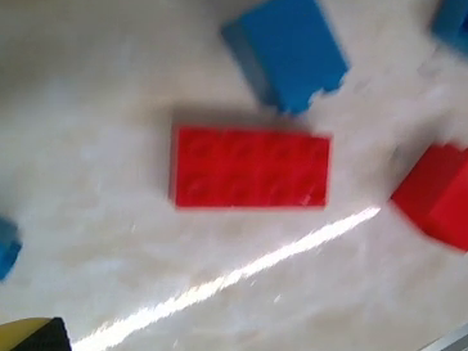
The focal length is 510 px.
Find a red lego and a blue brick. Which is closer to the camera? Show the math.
Red lego: pixel (450, 193), depth ≈ 22.4 cm
Blue brick: pixel (284, 48), depth ≈ 18.7 cm
Depths: 18.7 < 22.4
Closer: blue brick
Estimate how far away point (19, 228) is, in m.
0.189
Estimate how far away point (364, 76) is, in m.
0.236
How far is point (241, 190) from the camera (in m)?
0.200
